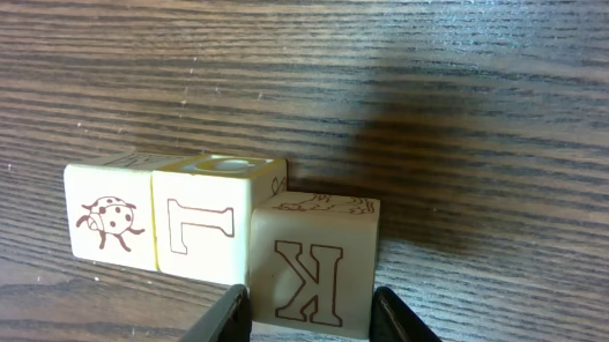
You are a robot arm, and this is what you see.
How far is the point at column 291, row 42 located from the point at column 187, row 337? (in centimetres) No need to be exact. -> 8 cm
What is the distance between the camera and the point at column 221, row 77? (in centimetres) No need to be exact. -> 12 cm
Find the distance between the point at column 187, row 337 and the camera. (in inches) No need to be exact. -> 3 in
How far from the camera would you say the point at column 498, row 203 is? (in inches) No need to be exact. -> 4 in
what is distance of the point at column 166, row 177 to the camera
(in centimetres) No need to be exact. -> 10 cm
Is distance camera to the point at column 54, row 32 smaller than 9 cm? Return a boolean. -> false
